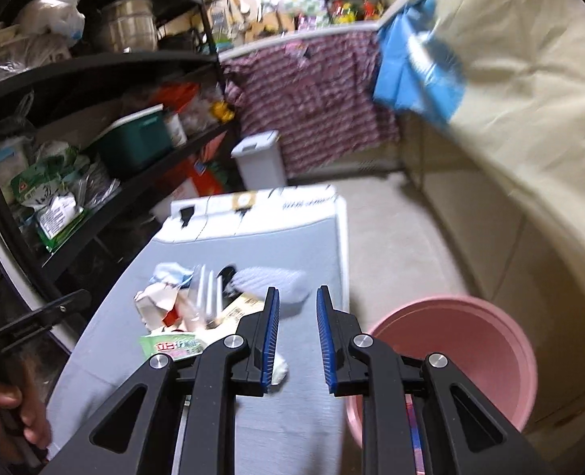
depth at the spot at (208, 70): 40 in
camera depth of the spot at (342, 172): 52 in
est. distance the spot at (342, 172) to the spot at (174, 87): 38 in
the spot at (325, 195) camera distance: 20 in
d(the spot at (229, 273), the spot at (208, 70)): 46 in
the spot at (229, 273) depth from viewpoint: 14 in
true distance the spot at (325, 195) to the spot at (486, 239): 15 in
nearest pick (the spot at (486, 239), the spot at (174, 87)): the spot at (486, 239)
